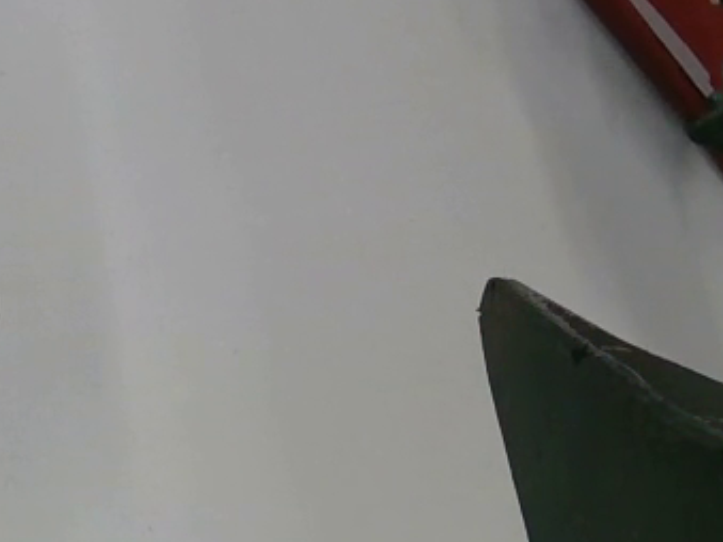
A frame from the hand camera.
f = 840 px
- Point (310, 257) or point (529, 101): which one is farther away from the camera? Answer in JSON.
- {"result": "point (529, 101)"}
- Estimate depth: point (376, 65). [millimetres] Answer in JSON.
- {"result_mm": 489}
- From this vantage point, how far off is point (214, 65)? [millimetres] Answer in JSON.
- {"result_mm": 442}
- How much distance separates the camera from point (702, 284)? [millimetres] Answer in JSON.
- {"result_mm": 569}
- Estimate the distance between the camera and point (299, 301). [millimetres] Answer in JSON.
- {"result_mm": 439}
- What's the camera depth reading for point (357, 284)? [millimetres] Answer in JSON.
- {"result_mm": 456}
- Please determine how far apart point (310, 257) and point (214, 65) are. [millimetres] Answer in JSON.
- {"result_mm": 116}
